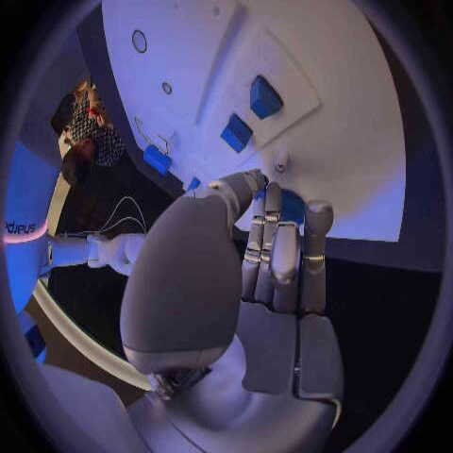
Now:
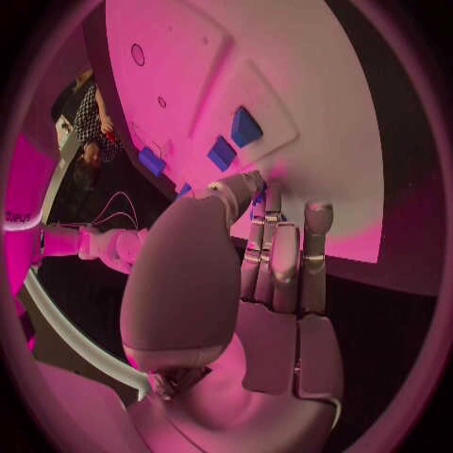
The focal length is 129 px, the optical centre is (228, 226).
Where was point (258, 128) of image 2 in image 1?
[278, 98]
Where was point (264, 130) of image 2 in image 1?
[284, 100]
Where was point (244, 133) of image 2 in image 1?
[265, 102]
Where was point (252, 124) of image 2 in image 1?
[271, 93]
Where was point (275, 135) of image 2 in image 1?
[296, 105]
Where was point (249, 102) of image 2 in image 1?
[267, 71]
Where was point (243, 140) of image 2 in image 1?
[264, 109]
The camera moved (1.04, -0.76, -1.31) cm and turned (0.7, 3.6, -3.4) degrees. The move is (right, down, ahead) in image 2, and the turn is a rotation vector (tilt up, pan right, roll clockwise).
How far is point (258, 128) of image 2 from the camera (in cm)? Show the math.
In image 1: (278, 98)
Lens distortion: too large to triangulate
Depth by eye ~ 8.0 cm
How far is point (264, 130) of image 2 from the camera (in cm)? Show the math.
In image 1: (284, 100)
Lens distortion: too large to triangulate
Depth by eye ~ 8.0 cm
